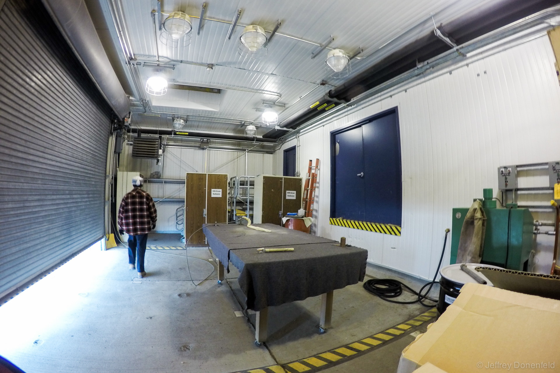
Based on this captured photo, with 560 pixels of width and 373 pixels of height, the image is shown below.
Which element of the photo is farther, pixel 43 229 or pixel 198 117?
pixel 198 117

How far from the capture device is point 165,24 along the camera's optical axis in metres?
2.66

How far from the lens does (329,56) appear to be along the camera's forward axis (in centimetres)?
328

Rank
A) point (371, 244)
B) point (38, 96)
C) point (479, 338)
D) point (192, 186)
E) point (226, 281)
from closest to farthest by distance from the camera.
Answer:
point (479, 338)
point (38, 96)
point (226, 281)
point (371, 244)
point (192, 186)

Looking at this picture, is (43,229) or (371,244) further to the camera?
(371,244)

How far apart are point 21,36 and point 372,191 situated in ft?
16.9

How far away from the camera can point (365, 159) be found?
4.72 meters

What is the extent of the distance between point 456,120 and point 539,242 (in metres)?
1.73

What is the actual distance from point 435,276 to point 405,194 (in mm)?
1311

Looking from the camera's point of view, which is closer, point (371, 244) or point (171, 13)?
point (171, 13)

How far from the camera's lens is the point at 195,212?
600 centimetres

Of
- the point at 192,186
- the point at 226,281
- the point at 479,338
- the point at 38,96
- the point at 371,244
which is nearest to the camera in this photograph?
the point at 479,338

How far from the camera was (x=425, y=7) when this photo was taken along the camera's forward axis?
266cm

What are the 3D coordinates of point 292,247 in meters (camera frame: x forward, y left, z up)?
(2.41, -0.13, -0.64)

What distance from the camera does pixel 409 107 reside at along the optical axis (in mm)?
3803

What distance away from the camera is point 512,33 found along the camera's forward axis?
2.67m

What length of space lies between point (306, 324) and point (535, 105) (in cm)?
348

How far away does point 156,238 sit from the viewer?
689 cm

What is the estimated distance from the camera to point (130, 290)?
3.17 m

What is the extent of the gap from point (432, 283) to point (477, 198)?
1.28 metres

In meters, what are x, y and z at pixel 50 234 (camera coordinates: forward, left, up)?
(3.06, 3.04, -0.64)

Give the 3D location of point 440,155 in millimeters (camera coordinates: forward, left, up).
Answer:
(3402, -2367, 459)

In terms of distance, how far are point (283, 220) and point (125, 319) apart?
3.62m
